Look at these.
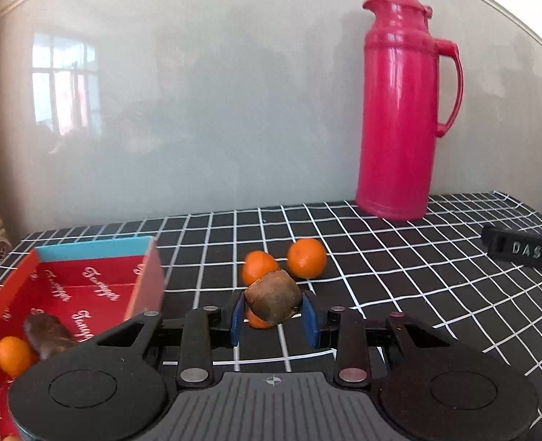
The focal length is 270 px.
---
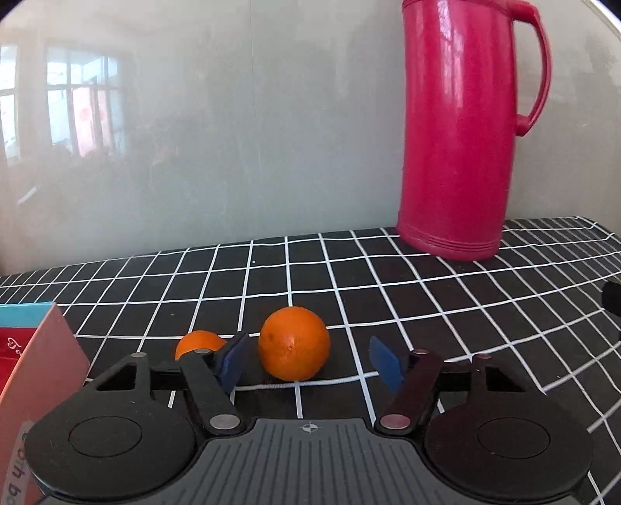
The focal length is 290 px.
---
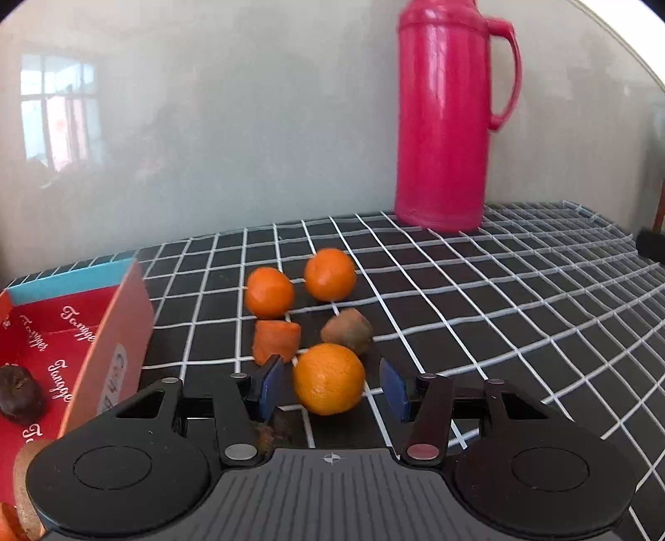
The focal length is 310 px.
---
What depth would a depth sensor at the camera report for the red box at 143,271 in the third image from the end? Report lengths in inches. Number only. 8.0
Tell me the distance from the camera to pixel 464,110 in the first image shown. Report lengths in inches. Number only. 18.2
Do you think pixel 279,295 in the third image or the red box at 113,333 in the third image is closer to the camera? red box at 113,333 in the third image
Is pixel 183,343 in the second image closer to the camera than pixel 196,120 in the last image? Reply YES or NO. YES.
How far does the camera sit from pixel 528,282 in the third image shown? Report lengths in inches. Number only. 10.8
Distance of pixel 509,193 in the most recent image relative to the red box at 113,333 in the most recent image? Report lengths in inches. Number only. 25.4
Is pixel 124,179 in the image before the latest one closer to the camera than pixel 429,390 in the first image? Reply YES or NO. NO.
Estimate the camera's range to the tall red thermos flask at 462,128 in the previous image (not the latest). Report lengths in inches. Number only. 8.9
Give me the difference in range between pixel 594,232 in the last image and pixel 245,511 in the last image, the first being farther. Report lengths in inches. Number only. 14.1
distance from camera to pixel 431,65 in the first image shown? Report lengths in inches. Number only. 12.1
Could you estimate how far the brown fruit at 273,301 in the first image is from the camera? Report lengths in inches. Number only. 5.2
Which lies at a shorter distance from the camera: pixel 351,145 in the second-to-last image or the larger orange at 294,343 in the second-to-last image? larger orange at 294,343 in the second-to-last image
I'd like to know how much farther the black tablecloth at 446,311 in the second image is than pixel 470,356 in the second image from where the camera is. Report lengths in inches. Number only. 1.7
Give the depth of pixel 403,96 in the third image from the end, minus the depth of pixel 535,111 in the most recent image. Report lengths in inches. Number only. -4.1
